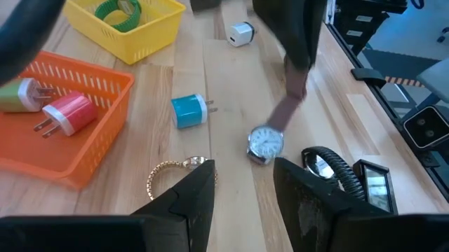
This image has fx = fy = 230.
Give your best guess for how wide the white plug is. Tell me briefly.
Something like 46mm.
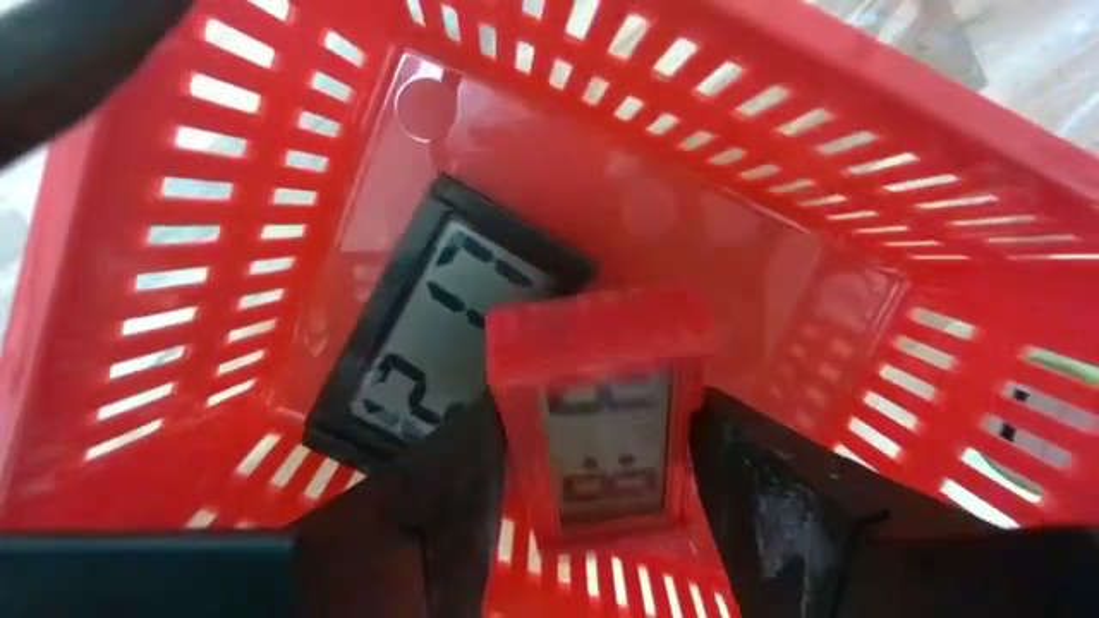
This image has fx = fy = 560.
Give your best guess for how wide the red digital clock is. Tell me briefly.
Something like 32mm.
